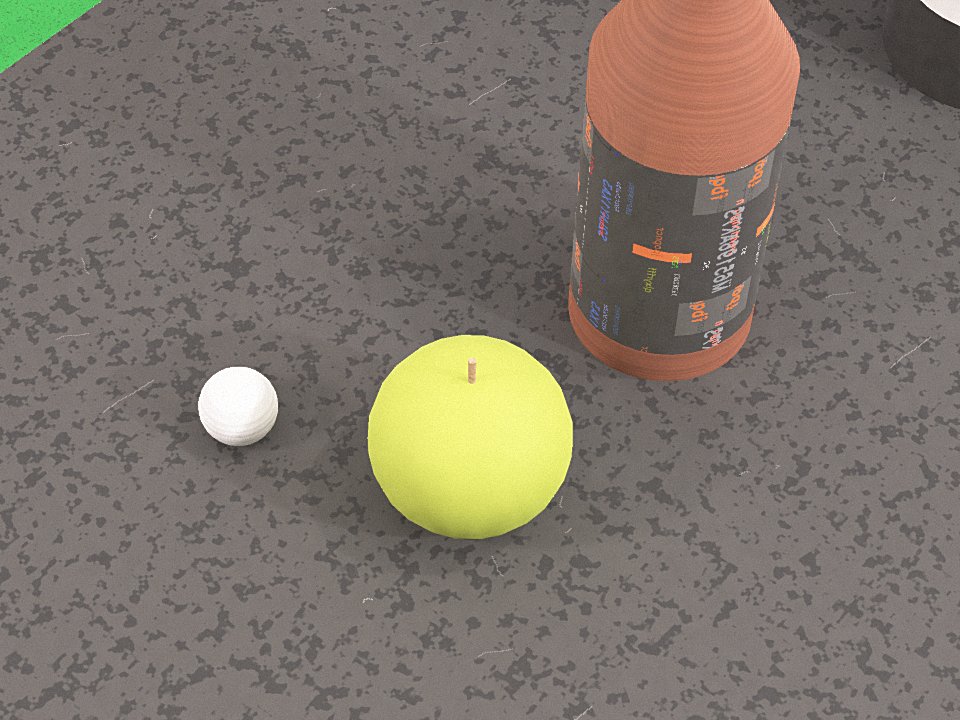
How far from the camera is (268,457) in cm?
71.2

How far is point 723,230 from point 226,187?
20.3cm

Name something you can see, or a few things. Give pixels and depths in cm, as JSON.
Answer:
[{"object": "ball", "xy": [238, 406], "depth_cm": 69.5}]

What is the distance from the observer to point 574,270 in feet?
2.386

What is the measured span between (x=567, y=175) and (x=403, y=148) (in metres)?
0.062

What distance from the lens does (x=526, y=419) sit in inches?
25.81

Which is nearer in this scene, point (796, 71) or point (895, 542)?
point (796, 71)

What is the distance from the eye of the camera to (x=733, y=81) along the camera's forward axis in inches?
24.88

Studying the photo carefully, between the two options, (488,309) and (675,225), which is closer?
(675,225)

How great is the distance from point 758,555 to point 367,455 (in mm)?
133

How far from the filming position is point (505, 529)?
67.0cm

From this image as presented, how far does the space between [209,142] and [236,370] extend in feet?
0.422

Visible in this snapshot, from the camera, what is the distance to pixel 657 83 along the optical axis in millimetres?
634

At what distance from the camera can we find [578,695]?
66.0cm

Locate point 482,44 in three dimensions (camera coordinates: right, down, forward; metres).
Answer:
(0.001, -0.122, 0.831)

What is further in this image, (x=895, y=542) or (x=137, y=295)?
(x=137, y=295)

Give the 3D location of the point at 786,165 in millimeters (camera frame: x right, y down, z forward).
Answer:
(114, -72, 796)

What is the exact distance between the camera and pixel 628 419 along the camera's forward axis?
0.724 metres
